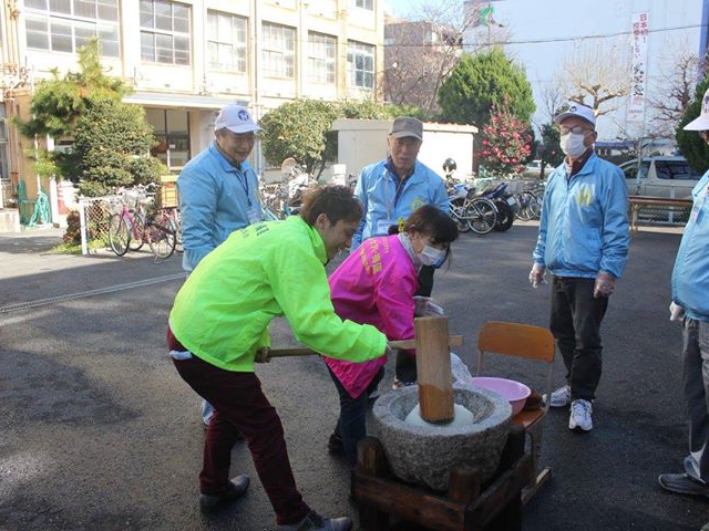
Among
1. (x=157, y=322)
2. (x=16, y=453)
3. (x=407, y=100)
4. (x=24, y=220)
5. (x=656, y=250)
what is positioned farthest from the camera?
(x=407, y=100)

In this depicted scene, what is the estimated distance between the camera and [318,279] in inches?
98.7

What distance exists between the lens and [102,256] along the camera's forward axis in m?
11.5

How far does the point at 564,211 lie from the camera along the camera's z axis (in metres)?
3.98

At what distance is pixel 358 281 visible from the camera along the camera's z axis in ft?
10.4

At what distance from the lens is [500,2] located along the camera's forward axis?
39.7 metres

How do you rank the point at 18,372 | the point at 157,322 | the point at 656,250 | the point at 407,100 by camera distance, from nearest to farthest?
the point at 18,372, the point at 157,322, the point at 656,250, the point at 407,100

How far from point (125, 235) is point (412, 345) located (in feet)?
31.2

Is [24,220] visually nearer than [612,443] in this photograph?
No

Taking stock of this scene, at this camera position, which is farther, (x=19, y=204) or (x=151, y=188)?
(x=19, y=204)

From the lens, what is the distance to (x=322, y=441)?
13.1 feet

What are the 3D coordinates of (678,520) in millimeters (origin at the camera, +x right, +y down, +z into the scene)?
(1522, 1199, 3075)

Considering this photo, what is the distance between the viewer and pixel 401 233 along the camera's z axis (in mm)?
3199

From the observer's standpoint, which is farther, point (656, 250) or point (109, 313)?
point (656, 250)

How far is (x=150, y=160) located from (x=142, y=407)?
884 cm

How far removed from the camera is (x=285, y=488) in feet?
9.06

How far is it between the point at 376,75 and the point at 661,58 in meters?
13.4

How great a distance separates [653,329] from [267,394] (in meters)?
3.91

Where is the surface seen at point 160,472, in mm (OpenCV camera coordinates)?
(-1057, 1130, 3626)

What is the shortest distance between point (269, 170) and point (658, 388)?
20181mm

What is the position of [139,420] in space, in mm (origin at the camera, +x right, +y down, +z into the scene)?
(-1397, 1010, 4325)

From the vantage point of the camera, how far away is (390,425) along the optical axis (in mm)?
2498

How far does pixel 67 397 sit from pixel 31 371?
31.4 inches
